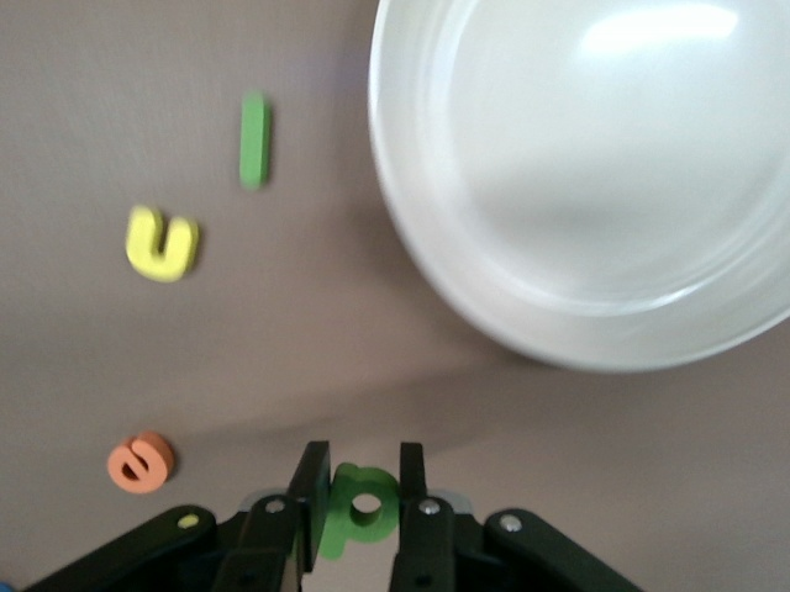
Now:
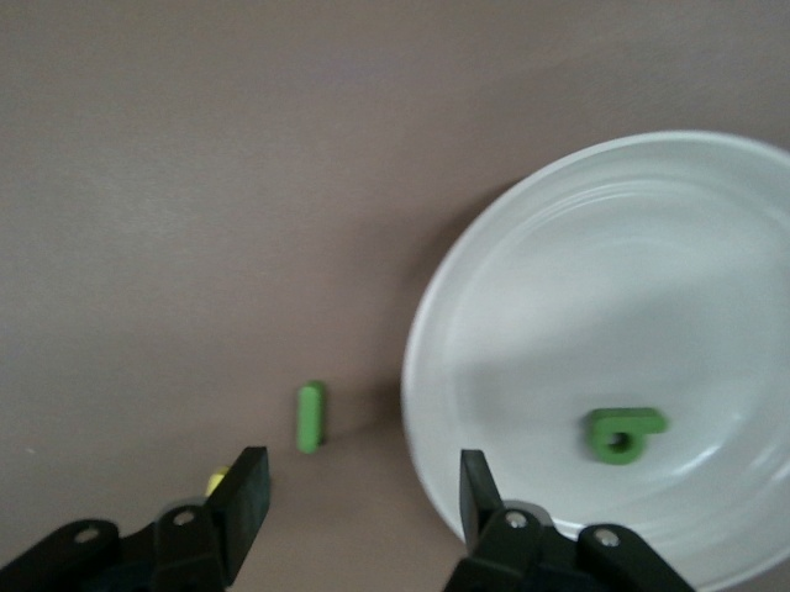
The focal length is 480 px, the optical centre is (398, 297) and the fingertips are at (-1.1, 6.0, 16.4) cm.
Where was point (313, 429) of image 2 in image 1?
[257, 160]
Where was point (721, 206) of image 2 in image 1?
out of view
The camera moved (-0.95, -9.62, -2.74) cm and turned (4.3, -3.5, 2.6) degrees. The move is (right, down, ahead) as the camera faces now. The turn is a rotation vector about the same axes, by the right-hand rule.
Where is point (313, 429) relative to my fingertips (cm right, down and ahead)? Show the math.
Same point in image 1: (257, 160)
Lens distortion: small
With the camera's turn undone = (257, 160) rotated by (-4.3, 3.5, -2.6) degrees = (285, 206)
Disparity in y = 206 - 429 = -223 px
Pixels from centre = 206 - 297 = -91 px
Depth = (focal length * move down - pixels from centre * move ahead) / disparity = (480 * (-9.62) - (-91) * (-2.74)) / (-223) = (-4617.6 - 249.34) / (-223) = -4866.94 / (-223) = 21.8 cm
Right of the camera = (x - centre x) * depth / focal length = (313 - 398) * 21.8 / 480 = -3.9 cm
Down from the camera = (y - centre y) * depth / focal length = (429 - 297) * 21.8 / 480 = 6.0 cm
Offset = (right, down, depth) - fingertips = (-3.9, 6.0, 21.8) - (-1.1, 6.0, 16.4) = (-2.8, 0.0, 5.4) cm
Is that point where the fingertips would close? no
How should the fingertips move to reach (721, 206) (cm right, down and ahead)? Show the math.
Same point in image 1: out of view, so can't triangulate
Depth: about 19.2 cm
Right of the camera: about 13.1 cm
Down from the camera: about -3.7 cm
Offset = (right, down, depth) - fingertips = (13.1, -3.7, 19.2) - (-1.1, 6.0, 16.4) = (14.2, -9.7, 2.8) cm
Is that point where the fingertips would close? no
